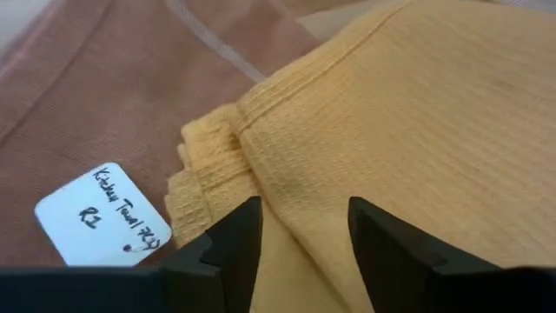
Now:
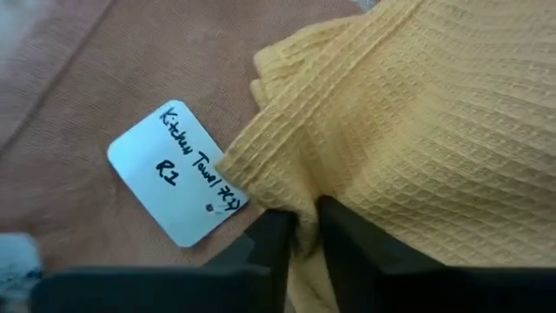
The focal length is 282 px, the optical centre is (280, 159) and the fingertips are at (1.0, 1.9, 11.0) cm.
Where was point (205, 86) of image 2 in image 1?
[137, 149]
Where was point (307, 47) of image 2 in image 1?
[222, 119]
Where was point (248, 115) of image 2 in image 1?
[174, 171]
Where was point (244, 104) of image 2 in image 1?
[171, 163]
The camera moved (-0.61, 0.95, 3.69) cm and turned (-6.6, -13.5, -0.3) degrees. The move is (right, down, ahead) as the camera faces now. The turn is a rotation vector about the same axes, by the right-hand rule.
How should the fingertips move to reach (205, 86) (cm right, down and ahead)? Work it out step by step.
Same point in image 1: (137, 149)
Lens distortion: small
Corrected for the turn = (137, 149) rotated by (6.6, 13.5, 0.3) degrees = (212, 118)
Shift in y = 118 - 86 = 32 px
Pixels from centre = 118 - 159 = -41 px
Depth = (focal length · move down - pixels from centre · move ahead) / shift = (282 · 0.95 - (-41) · 3.69) / 32 = (267.9 - (-151.29)) / 32 = 419.19 / 32 = 13.1 cm
Right of the camera = (x - centre x) · depth / focal length = (205 - 280) · 13.1 / 282 = -3.5 cm
Down from the camera = (y - centre y) · depth / focal length = (86 - 159) · 13.1 / 282 = -3.4 cm
Offset = (right, down, depth) - fingertips = (-3.5, -3.4, 13.1) - (1.0, 1.9, 11.0) = (-4.5, -5.3, 2.1) cm
Would closing now pinch that exact spot? no
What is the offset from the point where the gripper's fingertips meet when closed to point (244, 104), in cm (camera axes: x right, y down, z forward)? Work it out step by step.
Same point in image 1: (171, 163)
Lens distortion: small
Corrected for the turn = (171, 163) rotated by (6.6, 13.5, 0.3) degrees = (242, 131)
Shift in y = 131 - 104 = 27 px
Pixels from centre = 131 - 159 = -28 px
Depth = (focal length · move down - pixels from centre · move ahead) / shift = (282 · 0.95 - (-28) · 3.69) / 27 = (267.9 - (-103.32)) / 27 = 371.22 / 27 = 13.7 cm
Right of the camera = (x - centre x) · depth / focal length = (244 - 280) · 13.7 / 282 = -1.7 cm
Down from the camera = (y - centre y) · depth / focal length = (104 - 159) · 13.7 / 282 = -2.7 cm
Offset = (right, down, depth) - fingertips = (-1.7, -2.7, 13.7) - (1.0, 1.9, 11.0) = (-2.7, -4.6, 2.7) cm
Would closing now pinch that exact spot? no
